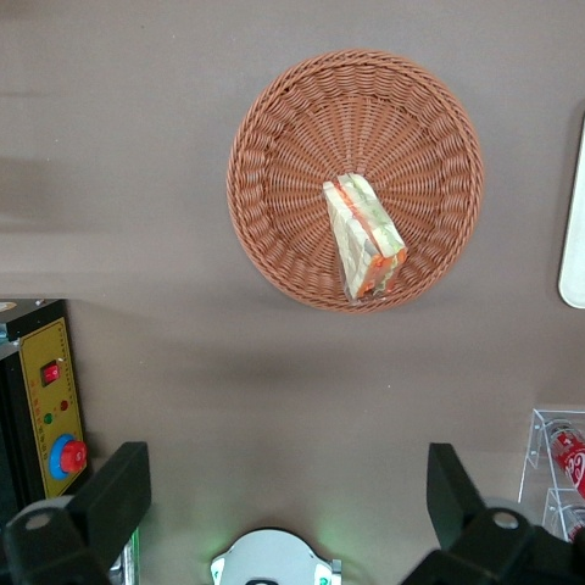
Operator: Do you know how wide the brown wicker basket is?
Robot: Maybe 29.2 centimetres.
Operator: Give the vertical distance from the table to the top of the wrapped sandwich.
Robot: Its top is 13.6 centimetres up.
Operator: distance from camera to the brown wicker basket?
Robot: The depth is 56.4 centimetres.
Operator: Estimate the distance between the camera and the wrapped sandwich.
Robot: The camera is 47.6 centimetres from the wrapped sandwich.
